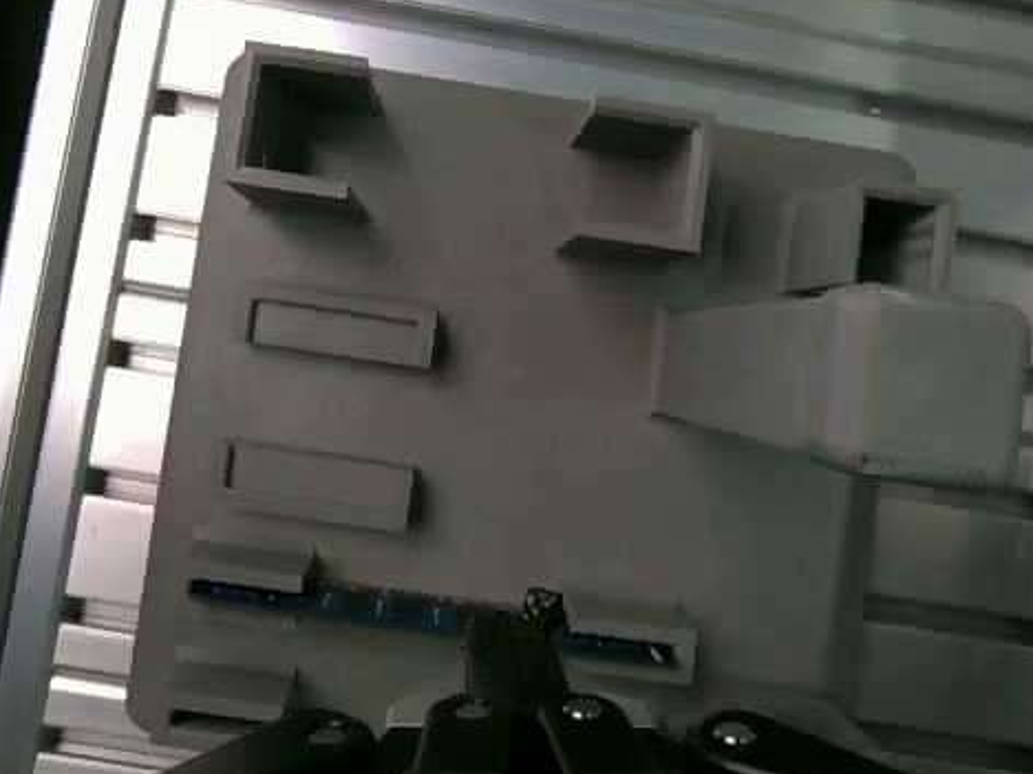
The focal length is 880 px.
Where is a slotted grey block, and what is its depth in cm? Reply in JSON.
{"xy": [870, 380], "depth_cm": 12.9}
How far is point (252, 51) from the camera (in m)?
0.228
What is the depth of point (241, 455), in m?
0.252
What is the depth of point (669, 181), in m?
0.245
